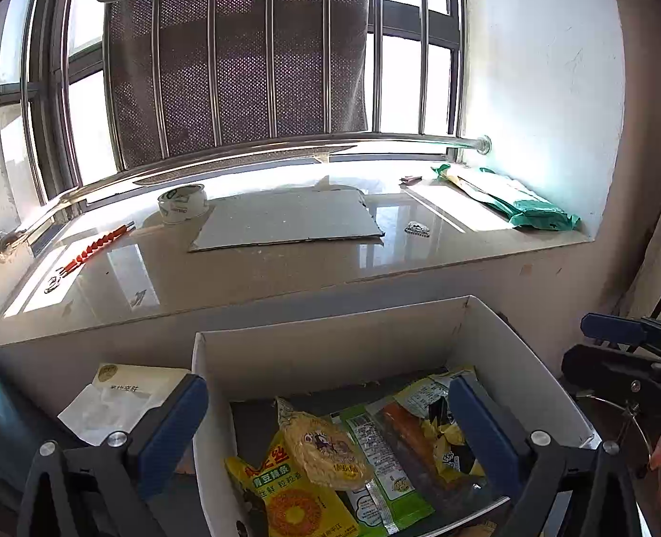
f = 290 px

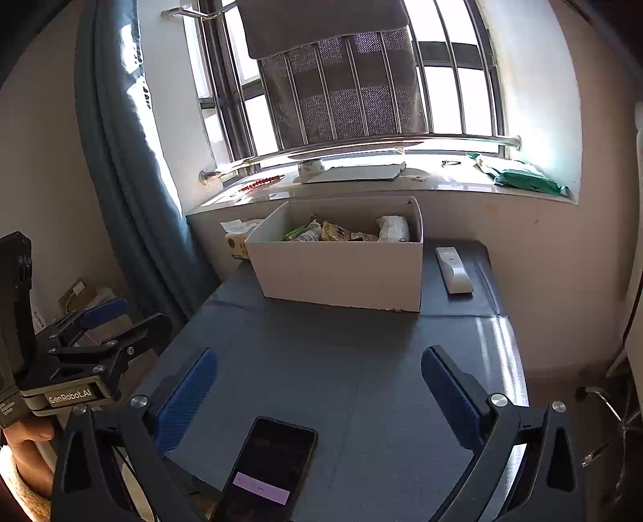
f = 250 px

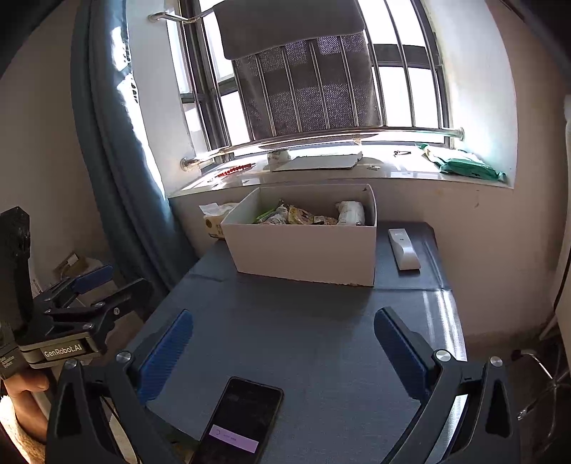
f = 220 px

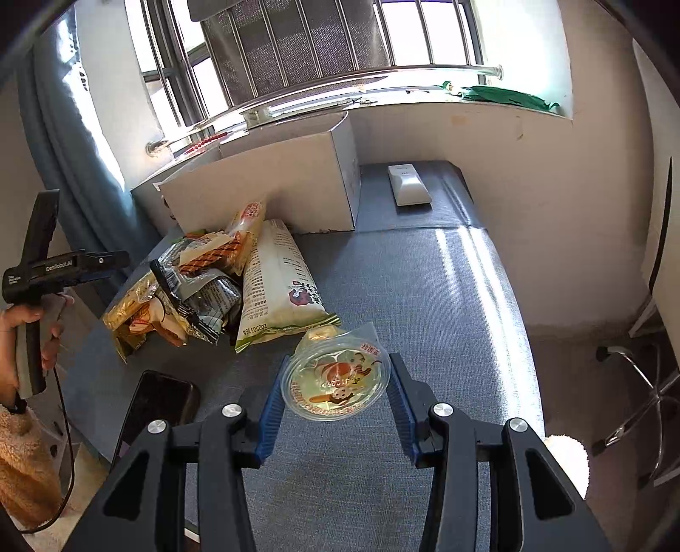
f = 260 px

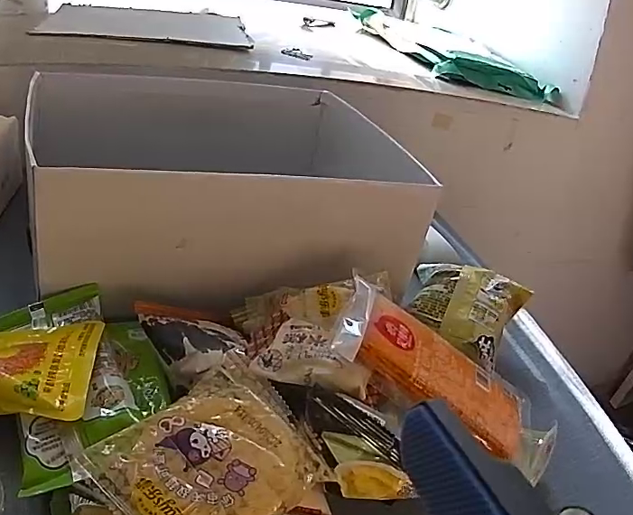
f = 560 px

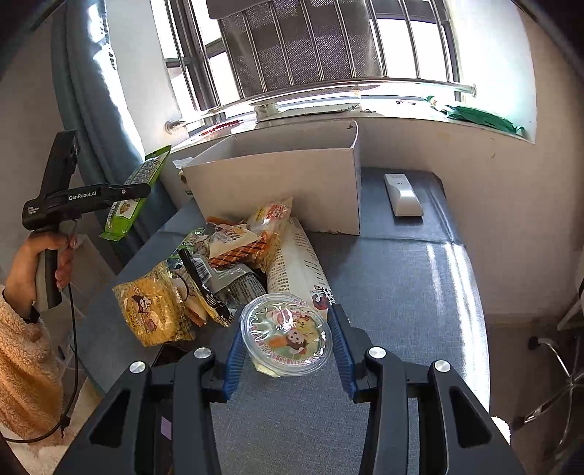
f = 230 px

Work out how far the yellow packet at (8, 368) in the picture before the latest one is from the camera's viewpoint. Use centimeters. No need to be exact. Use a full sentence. Seen from the camera, the yellow packet at (8, 368) in the picture before the latest one lies at a depth of 26cm.
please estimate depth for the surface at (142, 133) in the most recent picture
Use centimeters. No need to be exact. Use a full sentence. The surface at (142, 133) in the most recent picture is at a depth of 63cm.
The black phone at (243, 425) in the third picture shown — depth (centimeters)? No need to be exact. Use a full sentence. The z-distance from the camera to the black phone at (243, 425) in the third picture shown is 19cm.
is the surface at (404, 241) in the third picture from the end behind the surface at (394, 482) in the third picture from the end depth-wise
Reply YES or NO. YES
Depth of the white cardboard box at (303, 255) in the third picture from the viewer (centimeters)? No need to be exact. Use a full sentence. Relative to the camera, the white cardboard box at (303, 255) in the third picture sits at a depth of 37cm.
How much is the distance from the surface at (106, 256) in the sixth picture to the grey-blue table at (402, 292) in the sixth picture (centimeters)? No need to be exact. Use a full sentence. A straight line from the surface at (106, 256) in the sixth picture to the grey-blue table at (402, 292) in the sixth picture would be 112cm long.
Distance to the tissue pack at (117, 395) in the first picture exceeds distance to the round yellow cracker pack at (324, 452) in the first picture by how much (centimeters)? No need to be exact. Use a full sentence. Depth-wise, the tissue pack at (117, 395) in the first picture exceeds the round yellow cracker pack at (324, 452) in the first picture by 3cm.
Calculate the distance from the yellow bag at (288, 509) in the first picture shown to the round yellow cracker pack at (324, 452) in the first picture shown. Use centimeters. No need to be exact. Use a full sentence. In the real scene, the yellow bag at (288, 509) in the first picture shown and the round yellow cracker pack at (324, 452) in the first picture shown are separated by 6cm, point to point.
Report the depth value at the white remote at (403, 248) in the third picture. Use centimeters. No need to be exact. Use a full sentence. Along the camera's viewing axis, the white remote at (403, 248) in the third picture is 38cm out.
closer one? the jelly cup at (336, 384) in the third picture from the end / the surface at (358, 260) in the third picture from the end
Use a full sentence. From the camera's viewpoint, the closer of the jelly cup at (336, 384) in the third picture from the end and the surface at (358, 260) in the third picture from the end is the jelly cup at (336, 384) in the third picture from the end.
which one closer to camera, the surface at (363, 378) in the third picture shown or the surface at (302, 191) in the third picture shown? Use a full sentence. Depth-wise, of the surface at (363, 378) in the third picture shown and the surface at (302, 191) in the third picture shown, the nearer is the surface at (363, 378) in the third picture shown.
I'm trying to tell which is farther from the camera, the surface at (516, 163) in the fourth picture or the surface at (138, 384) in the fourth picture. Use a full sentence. From the camera's viewpoint, the farther of the surface at (516, 163) in the fourth picture and the surface at (138, 384) in the fourth picture is the surface at (516, 163) in the fourth picture.
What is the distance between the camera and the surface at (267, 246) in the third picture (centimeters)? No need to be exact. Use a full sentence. From where the picture was taken, the surface at (267, 246) in the third picture is about 40cm away.
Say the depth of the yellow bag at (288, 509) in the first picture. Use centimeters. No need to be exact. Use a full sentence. The yellow bag at (288, 509) in the first picture lies at roughly 17cm from the camera.
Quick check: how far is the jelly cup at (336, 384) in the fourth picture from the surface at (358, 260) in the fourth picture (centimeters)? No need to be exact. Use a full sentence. From the jelly cup at (336, 384) in the fourth picture to the surface at (358, 260) in the fourth picture it is 17cm.
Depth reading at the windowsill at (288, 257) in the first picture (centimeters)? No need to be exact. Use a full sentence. Looking through the camera, the windowsill at (288, 257) in the first picture is about 36cm away.
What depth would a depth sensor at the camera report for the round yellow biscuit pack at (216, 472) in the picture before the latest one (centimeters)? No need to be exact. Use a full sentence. The camera sees the round yellow biscuit pack at (216, 472) in the picture before the latest one at a depth of 23cm.
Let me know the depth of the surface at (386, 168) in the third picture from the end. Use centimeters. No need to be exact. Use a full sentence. Looking through the camera, the surface at (386, 168) in the third picture from the end is about 43cm away.
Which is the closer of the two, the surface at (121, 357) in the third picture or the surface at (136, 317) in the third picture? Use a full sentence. Between the surface at (121, 357) in the third picture and the surface at (136, 317) in the third picture, the lens is nearest to the surface at (121, 357) in the third picture.
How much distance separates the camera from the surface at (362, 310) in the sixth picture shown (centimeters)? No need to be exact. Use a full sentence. Measured from the camera, the surface at (362, 310) in the sixth picture shown is 21cm away.
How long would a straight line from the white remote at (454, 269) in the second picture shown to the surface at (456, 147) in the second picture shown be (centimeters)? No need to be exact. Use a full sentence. A string stretched from the white remote at (454, 269) in the second picture shown to the surface at (456, 147) in the second picture shown would measure 75cm.
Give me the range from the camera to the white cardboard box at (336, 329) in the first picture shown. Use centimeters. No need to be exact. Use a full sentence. The depth of the white cardboard box at (336, 329) in the first picture shown is 27cm.
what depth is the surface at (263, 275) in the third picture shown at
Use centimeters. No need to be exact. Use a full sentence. Seen from the camera, the surface at (263, 275) in the third picture shown lies at a depth of 44cm.
